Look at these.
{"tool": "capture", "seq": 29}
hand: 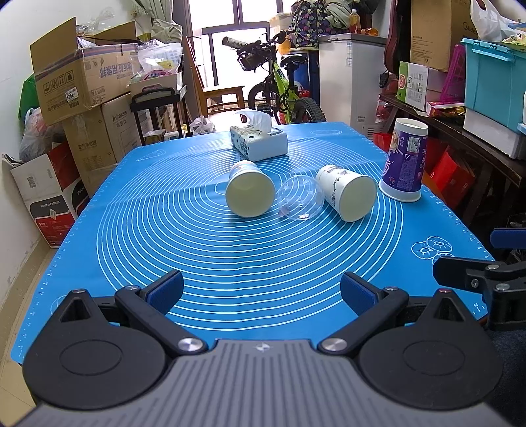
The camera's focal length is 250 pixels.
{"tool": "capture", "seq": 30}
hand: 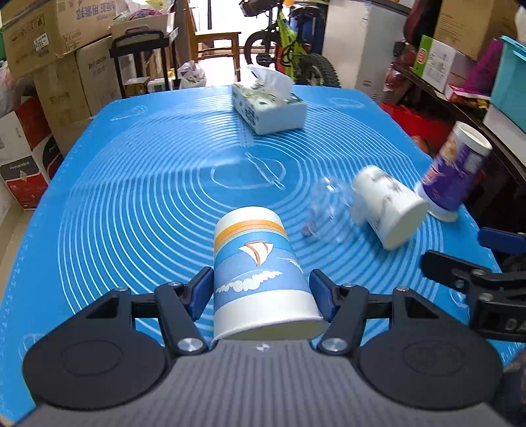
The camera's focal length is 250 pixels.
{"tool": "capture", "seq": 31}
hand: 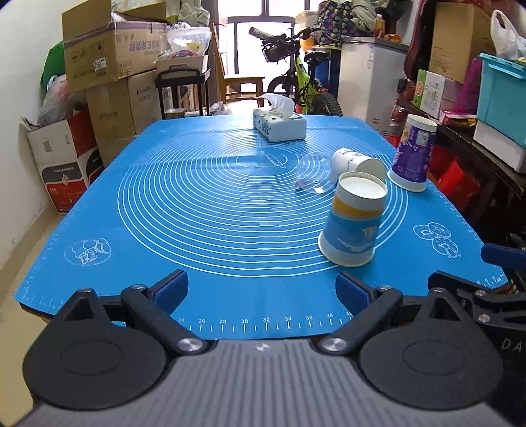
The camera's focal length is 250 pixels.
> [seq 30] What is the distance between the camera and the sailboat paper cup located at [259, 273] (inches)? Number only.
4.5
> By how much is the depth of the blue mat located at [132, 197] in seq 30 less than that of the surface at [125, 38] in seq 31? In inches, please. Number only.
13.0
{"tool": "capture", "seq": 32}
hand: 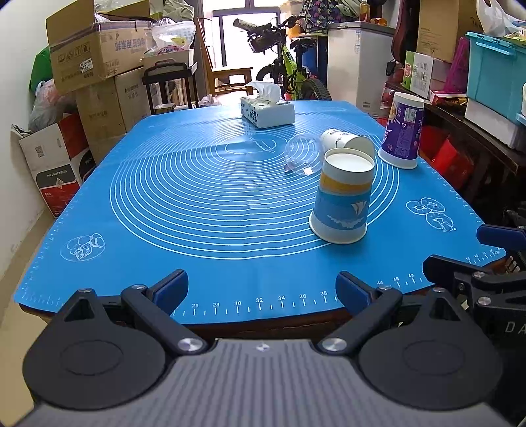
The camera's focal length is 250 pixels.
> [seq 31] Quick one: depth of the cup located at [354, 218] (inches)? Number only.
8.8
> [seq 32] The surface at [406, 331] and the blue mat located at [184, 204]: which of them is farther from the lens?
blue mat located at [184, 204]
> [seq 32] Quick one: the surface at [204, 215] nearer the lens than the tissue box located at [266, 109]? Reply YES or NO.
YES
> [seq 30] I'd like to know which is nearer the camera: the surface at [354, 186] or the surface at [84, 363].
surface at [84, 363]
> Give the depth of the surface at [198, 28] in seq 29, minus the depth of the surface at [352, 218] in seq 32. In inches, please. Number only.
71.7
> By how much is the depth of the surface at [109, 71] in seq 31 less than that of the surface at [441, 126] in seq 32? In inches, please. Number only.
11.2
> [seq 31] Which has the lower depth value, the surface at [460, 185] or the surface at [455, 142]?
surface at [460, 185]
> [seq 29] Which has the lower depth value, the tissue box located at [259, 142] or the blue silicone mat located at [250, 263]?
blue silicone mat
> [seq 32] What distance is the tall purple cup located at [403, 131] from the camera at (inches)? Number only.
13.7
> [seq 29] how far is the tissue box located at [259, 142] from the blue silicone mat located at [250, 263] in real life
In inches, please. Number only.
11.3
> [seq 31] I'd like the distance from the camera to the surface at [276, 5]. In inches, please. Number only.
88.4
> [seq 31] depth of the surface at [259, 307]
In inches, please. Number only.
8.5
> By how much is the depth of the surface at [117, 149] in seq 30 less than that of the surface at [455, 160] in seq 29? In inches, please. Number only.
15.1
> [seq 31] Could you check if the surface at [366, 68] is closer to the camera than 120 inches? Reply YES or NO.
YES
